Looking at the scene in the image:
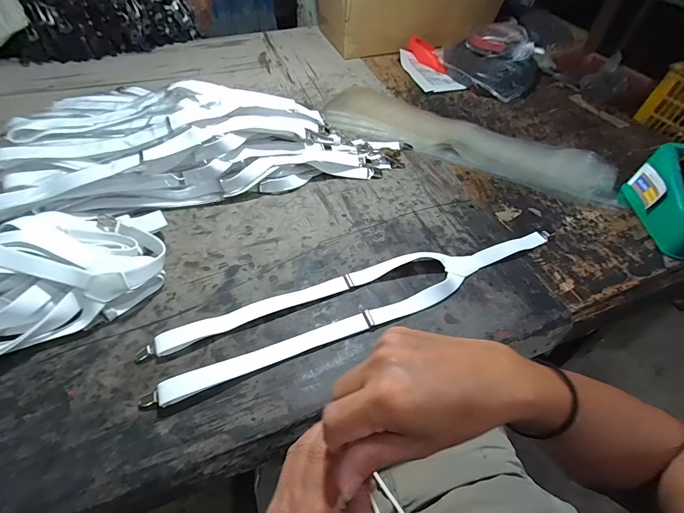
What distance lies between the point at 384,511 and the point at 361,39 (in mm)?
1174

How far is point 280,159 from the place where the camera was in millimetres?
657

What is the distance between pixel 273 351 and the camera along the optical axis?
46.9 centimetres

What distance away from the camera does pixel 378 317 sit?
50.0cm

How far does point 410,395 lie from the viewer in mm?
193

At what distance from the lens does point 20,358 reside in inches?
17.67

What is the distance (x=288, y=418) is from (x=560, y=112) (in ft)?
3.06

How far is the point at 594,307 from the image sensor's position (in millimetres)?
536

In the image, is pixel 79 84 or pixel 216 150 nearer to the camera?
pixel 216 150

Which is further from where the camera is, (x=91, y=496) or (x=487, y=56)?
(x=487, y=56)

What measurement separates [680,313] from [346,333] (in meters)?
1.60

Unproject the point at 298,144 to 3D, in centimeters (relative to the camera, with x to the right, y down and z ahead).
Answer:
(-8.6, -22.3, 67.8)

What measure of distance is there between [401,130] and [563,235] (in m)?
0.41

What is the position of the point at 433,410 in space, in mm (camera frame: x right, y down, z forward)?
(52, 88, 194)

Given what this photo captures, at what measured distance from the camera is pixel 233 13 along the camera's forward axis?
2033 mm

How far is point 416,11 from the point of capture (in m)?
1.03

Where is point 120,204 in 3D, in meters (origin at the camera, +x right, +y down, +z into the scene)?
(-0.404, -0.096, 0.623)

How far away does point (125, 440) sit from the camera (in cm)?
39.3

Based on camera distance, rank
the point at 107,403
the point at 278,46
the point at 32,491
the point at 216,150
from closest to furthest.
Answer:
the point at 32,491 < the point at 107,403 < the point at 216,150 < the point at 278,46

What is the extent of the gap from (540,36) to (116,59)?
133.8cm

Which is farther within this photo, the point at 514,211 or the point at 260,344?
the point at 514,211

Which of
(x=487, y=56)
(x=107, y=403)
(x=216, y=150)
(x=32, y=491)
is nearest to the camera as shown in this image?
(x=32, y=491)

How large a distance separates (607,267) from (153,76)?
3.845 ft
